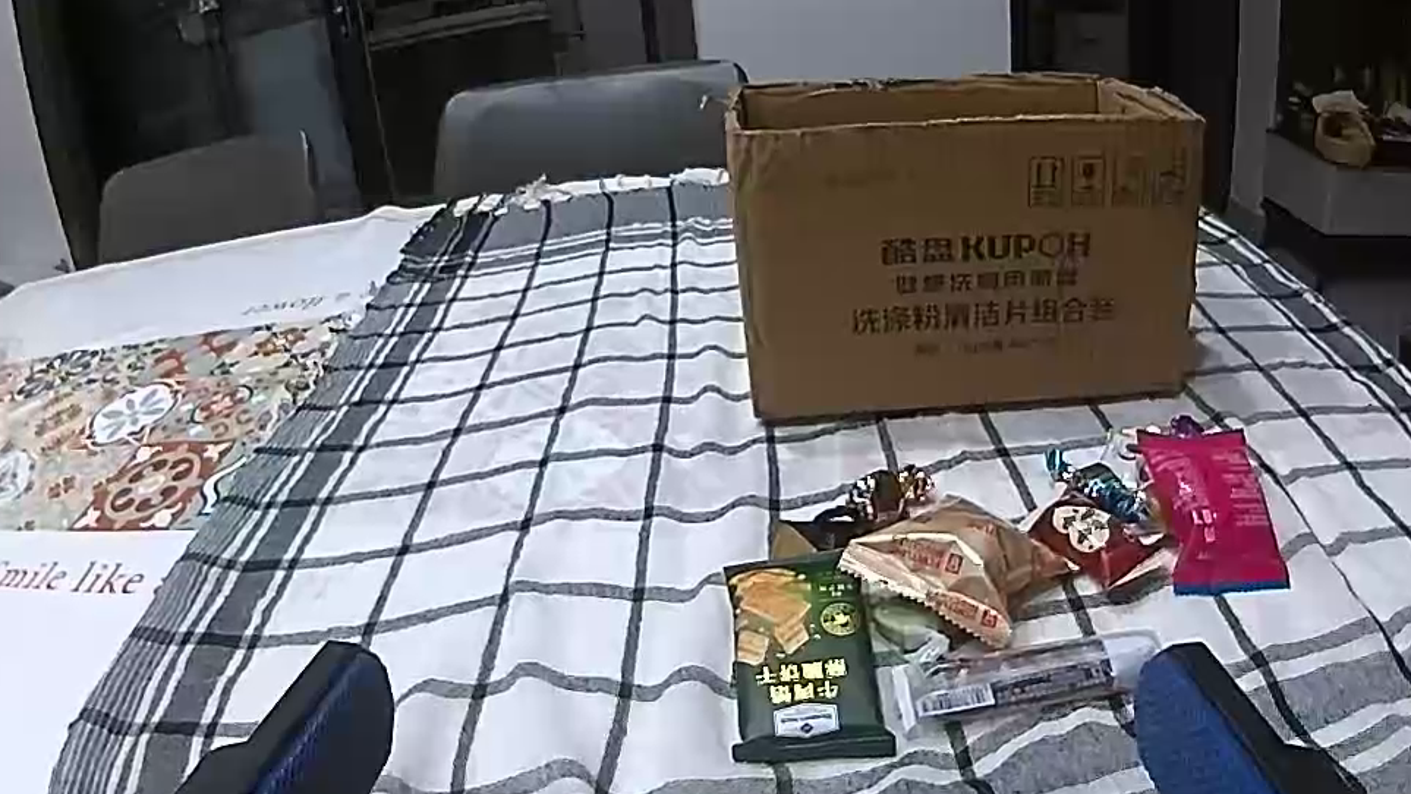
Prompt: Which has the shorter real-world length, the pink packet at (1200, 479) or the cardboard box at (939, 240)?
(A) the cardboard box
(B) the pink packet
Response: (B)

Prompt: Tell me which way the cardboard box at (939, 240) should move sideways to be centred in the frame.
(A) right
(B) left
Response: (B)

Prompt: The cardboard box at (939, 240) is the target. Which way does the pink packet at (1200, 479) have to move in the image to reach it, right or left?
(A) left
(B) right
Response: (A)

Prompt: Which way must the dark green packet at (802, 643) move to reach the pink packet at (1200, 479), left or right?
(A) right
(B) left
Response: (A)

Prompt: Given the cardboard box at (939, 240), is the dark green packet at (802, 643) down or up from it in the picture?
(A) down
(B) up
Response: (A)

Prompt: In the robot's view, is the dark green packet at (802, 643) narrower than 0.03 meters?
(A) No
(B) Yes
Response: (A)

Prompt: For reaching the pink packet at (1200, 479), does the cardboard box at (939, 240) go up or down in the picture?
(A) up
(B) down
Response: (B)

